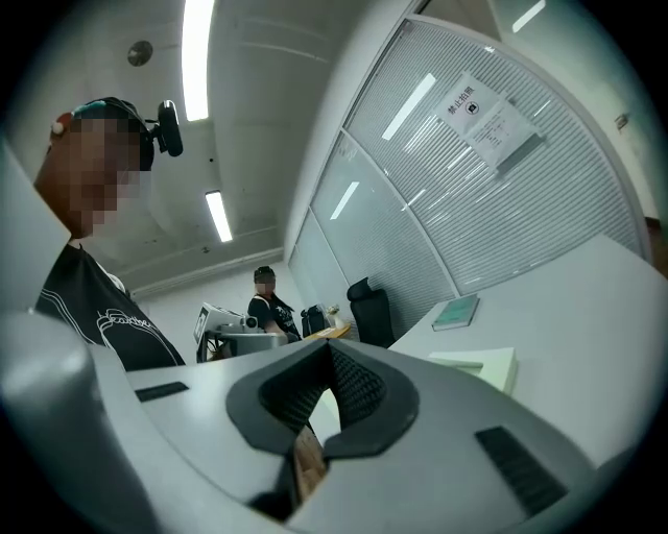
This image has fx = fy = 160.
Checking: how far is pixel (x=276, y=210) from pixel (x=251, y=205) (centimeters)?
64.3 cm
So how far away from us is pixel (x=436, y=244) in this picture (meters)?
0.892 m
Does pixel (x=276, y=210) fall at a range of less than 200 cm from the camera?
no
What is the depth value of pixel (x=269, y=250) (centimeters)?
382.7 cm
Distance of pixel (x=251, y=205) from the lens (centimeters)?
325.6 cm
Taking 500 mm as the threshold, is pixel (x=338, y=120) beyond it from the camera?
yes
